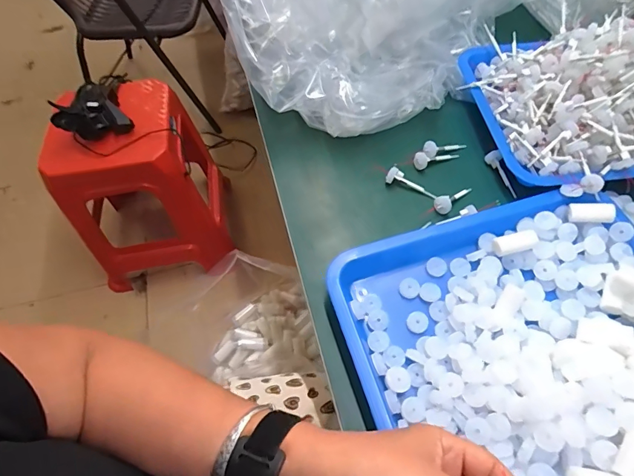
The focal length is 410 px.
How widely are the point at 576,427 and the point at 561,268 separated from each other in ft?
0.54

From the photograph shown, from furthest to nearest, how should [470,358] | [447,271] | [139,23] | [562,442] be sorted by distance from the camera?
1. [139,23]
2. [447,271]
3. [470,358]
4. [562,442]

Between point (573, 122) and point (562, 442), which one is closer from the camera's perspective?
point (562, 442)

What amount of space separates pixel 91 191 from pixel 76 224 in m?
0.15

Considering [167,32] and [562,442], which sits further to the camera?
[167,32]

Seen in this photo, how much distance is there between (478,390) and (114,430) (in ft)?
0.94

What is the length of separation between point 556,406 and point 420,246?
0.18 m

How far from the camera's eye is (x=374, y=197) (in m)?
0.50

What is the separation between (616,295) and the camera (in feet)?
1.28

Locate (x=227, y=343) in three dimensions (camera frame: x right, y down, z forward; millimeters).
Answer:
(-165, 192, 742)

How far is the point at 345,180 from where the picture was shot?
517mm

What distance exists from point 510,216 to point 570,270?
79 mm

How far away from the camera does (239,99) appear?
5.291ft

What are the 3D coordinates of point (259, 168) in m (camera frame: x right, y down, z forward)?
(-0.223, -0.270, 1.566)

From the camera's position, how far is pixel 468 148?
1.743 feet

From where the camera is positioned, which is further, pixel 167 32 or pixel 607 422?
pixel 167 32

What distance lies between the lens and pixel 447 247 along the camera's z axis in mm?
445

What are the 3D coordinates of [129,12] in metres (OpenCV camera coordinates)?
(-0.574, -0.689, 1.238)

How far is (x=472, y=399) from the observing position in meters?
0.35

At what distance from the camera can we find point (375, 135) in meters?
0.54

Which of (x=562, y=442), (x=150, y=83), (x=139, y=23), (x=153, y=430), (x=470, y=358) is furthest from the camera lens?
(x=139, y=23)

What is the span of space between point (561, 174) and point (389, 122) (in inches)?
8.47

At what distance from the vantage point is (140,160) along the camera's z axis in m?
0.92
